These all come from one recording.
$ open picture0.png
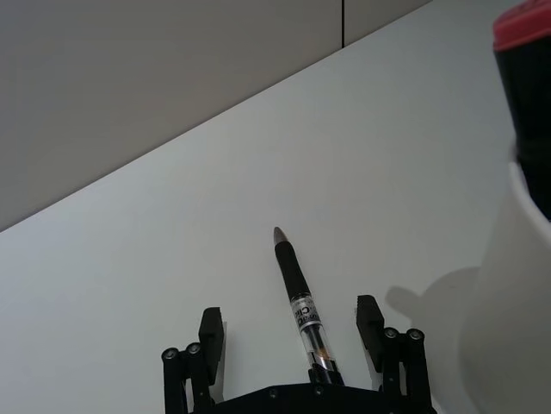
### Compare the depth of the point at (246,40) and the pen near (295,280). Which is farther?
That's the point at (246,40).

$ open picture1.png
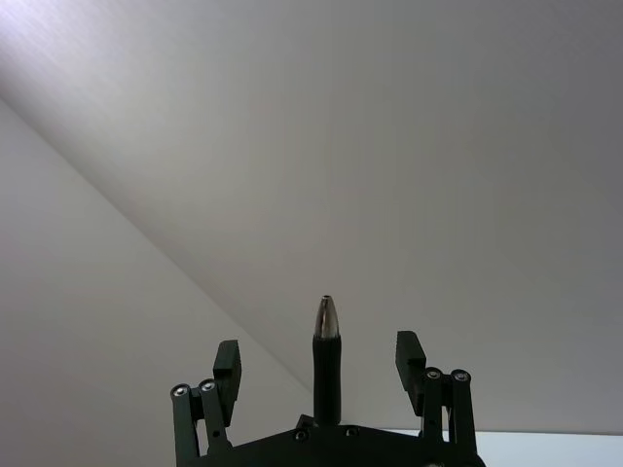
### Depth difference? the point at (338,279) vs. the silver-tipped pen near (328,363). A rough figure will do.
Approximately 37 centimeters.

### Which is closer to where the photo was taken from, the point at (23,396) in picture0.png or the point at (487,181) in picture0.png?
I'd say the point at (23,396) in picture0.png.

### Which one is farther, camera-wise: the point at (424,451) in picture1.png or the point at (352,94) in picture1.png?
That's the point at (352,94) in picture1.png.

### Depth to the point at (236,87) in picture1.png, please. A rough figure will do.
About 39 centimeters.

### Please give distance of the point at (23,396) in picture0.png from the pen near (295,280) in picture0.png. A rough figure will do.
approx 13 centimeters

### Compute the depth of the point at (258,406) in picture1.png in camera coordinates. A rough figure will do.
About 81 centimeters.

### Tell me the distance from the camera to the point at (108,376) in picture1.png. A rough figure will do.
72 centimeters.

